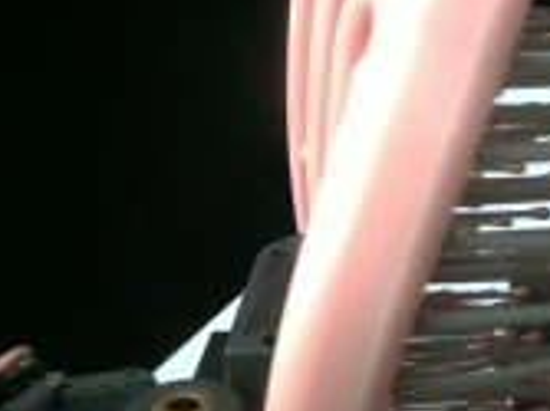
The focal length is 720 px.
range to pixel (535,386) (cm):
7.0
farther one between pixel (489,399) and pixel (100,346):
pixel (100,346)
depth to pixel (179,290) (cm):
116.3
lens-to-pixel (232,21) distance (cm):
106.2
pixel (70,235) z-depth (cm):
107.7
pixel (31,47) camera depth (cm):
98.5
